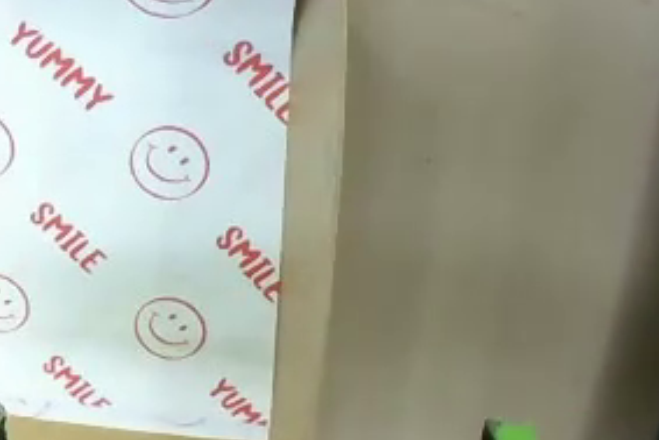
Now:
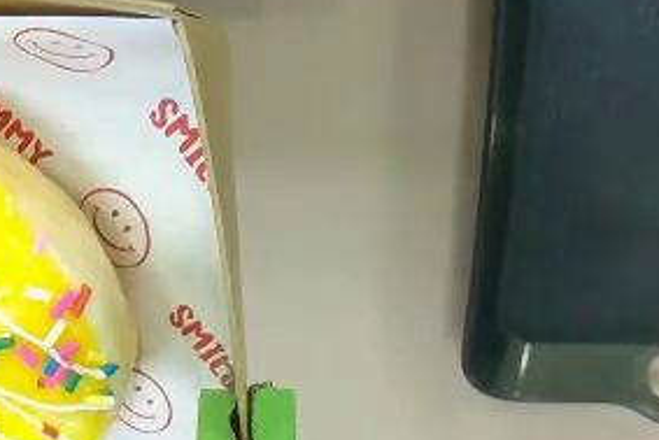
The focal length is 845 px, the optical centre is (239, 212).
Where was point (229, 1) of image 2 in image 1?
out of view
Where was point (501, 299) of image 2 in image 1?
out of view
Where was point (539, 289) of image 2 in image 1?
out of view
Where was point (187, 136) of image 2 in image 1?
moved
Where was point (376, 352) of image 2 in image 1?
out of view
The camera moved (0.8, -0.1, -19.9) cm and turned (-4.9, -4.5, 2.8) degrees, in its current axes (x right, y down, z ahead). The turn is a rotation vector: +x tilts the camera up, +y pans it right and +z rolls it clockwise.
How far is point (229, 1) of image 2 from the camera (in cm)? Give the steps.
In image 1: out of view, so can't triangulate
Estimated depth ≈ 35.0 cm
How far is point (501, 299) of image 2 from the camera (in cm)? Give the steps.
In image 1: out of view, so can't triangulate
Estimated depth ≈ 39.6 cm
